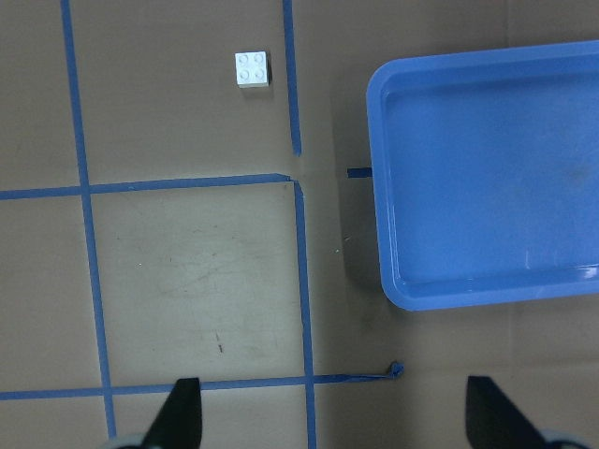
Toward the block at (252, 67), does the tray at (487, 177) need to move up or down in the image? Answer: up
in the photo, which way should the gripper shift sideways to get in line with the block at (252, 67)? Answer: left
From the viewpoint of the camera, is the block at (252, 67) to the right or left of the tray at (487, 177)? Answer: left
